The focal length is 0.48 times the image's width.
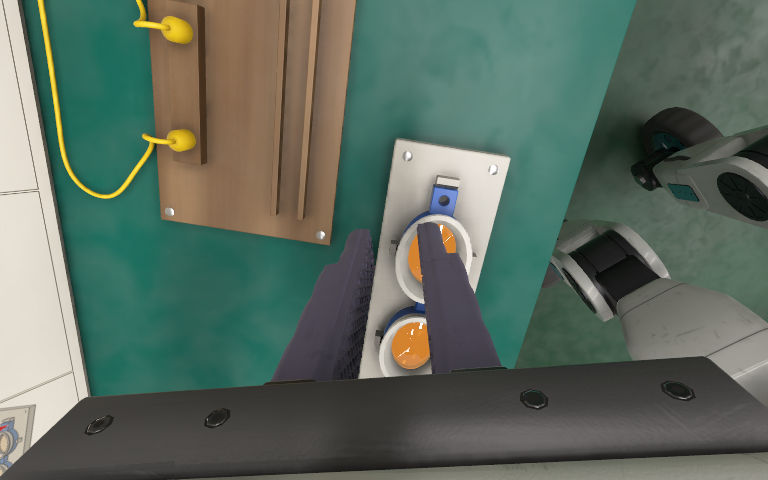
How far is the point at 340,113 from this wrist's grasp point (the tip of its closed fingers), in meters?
0.093

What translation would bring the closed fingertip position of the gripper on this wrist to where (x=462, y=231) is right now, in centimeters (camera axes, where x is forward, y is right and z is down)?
(2.3, 4.1, -0.9)

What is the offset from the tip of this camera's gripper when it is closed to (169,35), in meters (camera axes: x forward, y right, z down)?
(-0.003, -0.122, -0.114)

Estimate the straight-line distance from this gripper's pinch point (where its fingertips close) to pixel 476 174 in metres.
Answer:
0.074

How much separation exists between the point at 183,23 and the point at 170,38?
1.1 centimetres

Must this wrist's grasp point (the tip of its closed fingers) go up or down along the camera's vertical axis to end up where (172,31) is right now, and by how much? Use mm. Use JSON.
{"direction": "up", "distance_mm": 115}

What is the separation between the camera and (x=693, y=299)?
43.5 centimetres

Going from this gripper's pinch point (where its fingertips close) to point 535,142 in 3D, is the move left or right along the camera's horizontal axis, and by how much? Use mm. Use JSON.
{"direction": "right", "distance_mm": 89}

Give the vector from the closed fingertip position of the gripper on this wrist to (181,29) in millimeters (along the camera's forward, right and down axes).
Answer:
(-2, -116, -117)

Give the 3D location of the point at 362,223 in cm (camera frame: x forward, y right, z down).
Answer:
(26.5, -1.5, -1.1)

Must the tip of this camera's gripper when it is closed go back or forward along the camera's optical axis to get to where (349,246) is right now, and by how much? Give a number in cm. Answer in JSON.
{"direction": "back", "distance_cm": 2.6}

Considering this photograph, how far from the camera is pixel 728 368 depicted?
1.233 feet

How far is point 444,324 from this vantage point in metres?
0.111

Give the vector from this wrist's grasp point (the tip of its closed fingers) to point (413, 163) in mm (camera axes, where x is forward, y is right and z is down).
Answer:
(29, 12, -51)

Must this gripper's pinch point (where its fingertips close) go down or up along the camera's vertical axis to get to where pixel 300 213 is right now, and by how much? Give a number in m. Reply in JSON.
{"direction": "up", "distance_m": 0.021}

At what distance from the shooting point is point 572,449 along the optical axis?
57mm

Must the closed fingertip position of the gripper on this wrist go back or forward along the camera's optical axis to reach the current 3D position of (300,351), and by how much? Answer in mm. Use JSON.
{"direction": "back", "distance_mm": 101}

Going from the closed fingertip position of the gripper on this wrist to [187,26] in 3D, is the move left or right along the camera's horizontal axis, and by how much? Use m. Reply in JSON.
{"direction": "left", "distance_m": 0.115}

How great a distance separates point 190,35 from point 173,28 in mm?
12
